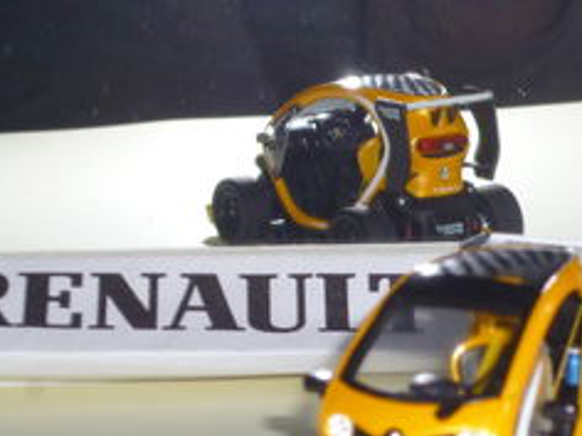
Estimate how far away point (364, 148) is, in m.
0.394
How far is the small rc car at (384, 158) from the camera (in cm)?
41.2
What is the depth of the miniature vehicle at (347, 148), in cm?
41.2
